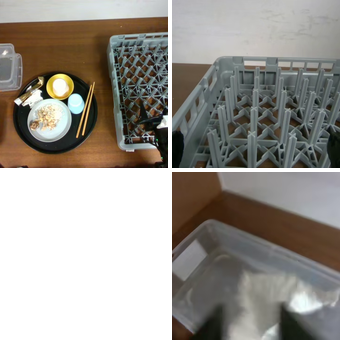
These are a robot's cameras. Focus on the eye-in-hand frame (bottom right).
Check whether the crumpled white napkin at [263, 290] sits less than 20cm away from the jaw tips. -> No
